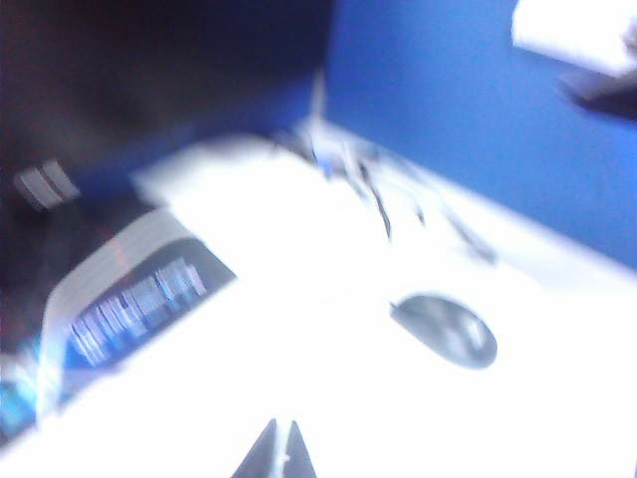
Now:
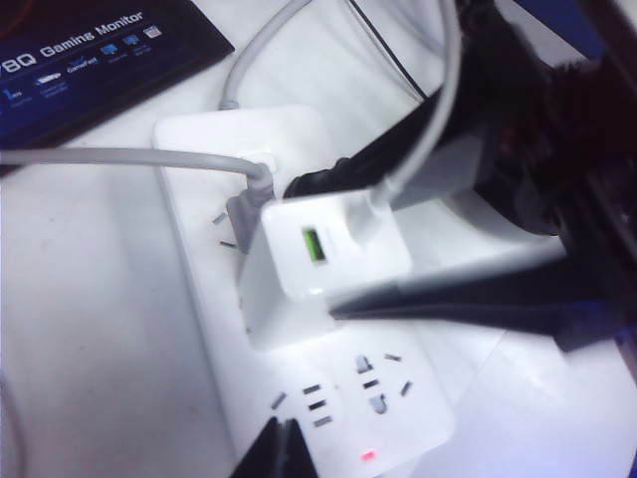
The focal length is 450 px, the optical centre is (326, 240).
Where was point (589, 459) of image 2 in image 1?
out of view
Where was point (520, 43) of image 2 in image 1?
moved
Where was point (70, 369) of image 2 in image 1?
out of view
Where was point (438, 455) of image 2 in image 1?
out of view
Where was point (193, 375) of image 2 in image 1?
out of view
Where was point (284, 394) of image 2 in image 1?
out of view
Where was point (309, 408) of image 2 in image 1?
out of view
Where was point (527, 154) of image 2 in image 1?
moved
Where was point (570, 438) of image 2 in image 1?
out of view
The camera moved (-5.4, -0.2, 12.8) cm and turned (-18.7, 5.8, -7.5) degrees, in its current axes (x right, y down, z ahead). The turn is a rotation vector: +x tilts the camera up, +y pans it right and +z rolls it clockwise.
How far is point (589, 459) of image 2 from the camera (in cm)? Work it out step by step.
Same point in image 1: out of view, so can't triangulate
Estimated depth ~ 23.6 cm
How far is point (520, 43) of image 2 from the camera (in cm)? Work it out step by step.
Same point in image 1: it moved, so can't triangulate
Estimated depth ~ 13.7 cm
